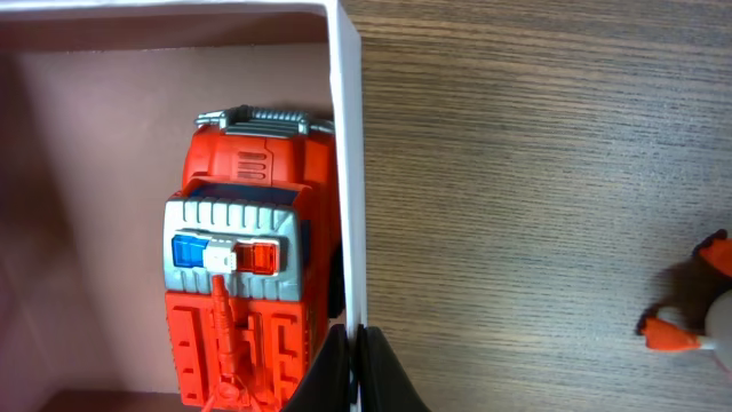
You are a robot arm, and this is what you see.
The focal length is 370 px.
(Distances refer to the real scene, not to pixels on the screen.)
distance from pixel <133, 182> to pixel <653, 283> is roughly 25 cm
When pixel <220, 395> and pixel <658, 331> are compared by distance to the camera, the closer is pixel <220, 395>.
Of pixel <217, 166> and pixel <653, 283>, the shallower in depth is pixel <217, 166>.
The segment joining pixel <371, 32> and pixel <220, 395> has a length of 14 cm.
From the viewpoint of this photo, pixel <557, 260> is 18 cm away.
